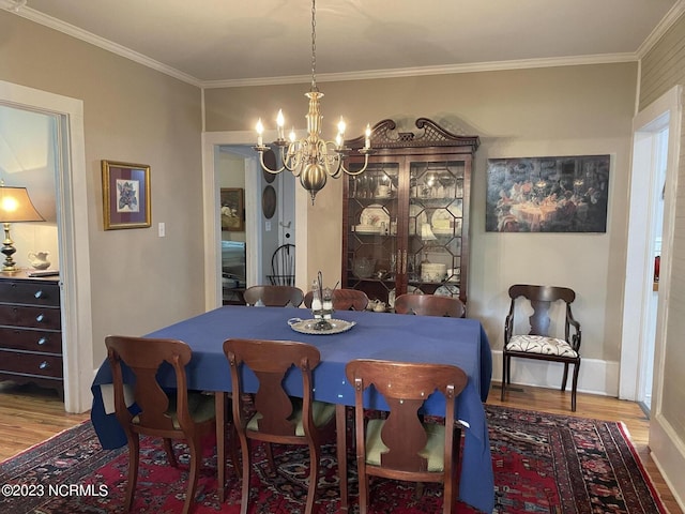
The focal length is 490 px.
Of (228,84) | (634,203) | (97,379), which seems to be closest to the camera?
(97,379)

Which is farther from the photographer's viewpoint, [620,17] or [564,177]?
[564,177]

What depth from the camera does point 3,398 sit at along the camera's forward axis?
362cm

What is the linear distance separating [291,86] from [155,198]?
153 centimetres

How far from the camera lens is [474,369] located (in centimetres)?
203

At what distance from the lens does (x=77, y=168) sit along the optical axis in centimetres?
325

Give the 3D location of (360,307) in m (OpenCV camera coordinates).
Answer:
(0.12, 0.35, 3.32)

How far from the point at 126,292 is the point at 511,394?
121 inches

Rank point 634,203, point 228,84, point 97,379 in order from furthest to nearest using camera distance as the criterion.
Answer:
1. point 228,84
2. point 634,203
3. point 97,379

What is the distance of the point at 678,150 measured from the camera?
275cm

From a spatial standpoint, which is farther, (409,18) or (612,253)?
(612,253)

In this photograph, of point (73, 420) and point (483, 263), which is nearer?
point (73, 420)

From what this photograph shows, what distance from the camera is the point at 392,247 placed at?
3938 millimetres

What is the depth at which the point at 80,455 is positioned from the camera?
110 inches

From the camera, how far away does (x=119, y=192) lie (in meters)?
3.60

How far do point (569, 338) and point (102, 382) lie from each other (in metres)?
3.37

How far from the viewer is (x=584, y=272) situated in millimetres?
3820

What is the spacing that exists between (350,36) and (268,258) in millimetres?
3888

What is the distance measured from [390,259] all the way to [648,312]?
1.96 metres

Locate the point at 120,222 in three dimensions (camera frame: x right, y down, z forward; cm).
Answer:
(-166, -26, 363)

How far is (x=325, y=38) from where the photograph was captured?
3.25 metres

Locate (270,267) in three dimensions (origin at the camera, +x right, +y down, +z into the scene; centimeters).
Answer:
(-100, 14, 674)

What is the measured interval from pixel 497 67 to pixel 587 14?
1024 mm
